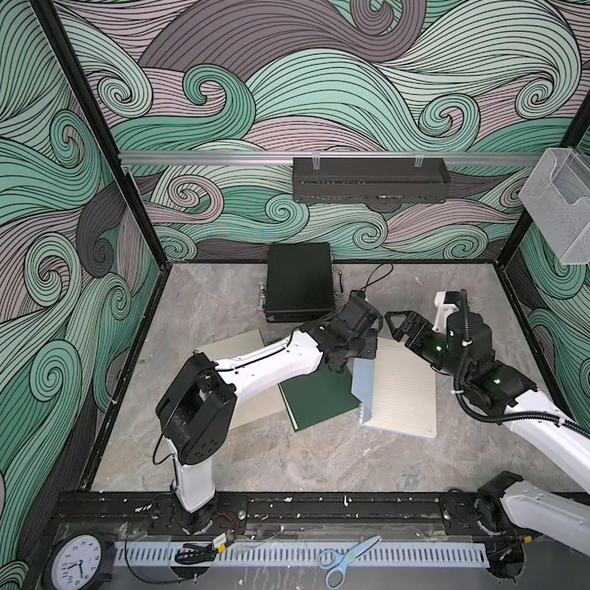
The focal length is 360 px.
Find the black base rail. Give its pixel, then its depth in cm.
(461, 508), 75.6 cm
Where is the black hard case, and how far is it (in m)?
(298, 275), 1.181 m
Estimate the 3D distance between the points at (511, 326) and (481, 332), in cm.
60.4
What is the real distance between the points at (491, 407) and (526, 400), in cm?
5.0
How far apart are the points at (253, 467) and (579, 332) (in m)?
0.883
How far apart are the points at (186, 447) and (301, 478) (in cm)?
41.9
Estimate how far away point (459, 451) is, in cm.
83.8
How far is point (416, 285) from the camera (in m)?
1.172
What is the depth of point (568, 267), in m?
0.967
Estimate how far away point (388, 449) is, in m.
0.839
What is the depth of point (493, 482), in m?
0.702
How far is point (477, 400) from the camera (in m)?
0.551
